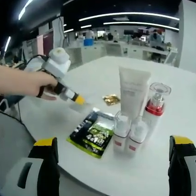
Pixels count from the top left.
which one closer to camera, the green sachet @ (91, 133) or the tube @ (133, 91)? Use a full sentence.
In the depth comparison of the green sachet @ (91, 133) and the tube @ (133, 91), the closer one is the tube.
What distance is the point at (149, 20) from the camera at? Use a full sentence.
From where the picture was taken, the point at (149, 20) is about 283.8 centimeters away.
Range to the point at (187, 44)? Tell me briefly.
The point at (187, 44) sits 137.6 centimeters from the camera.
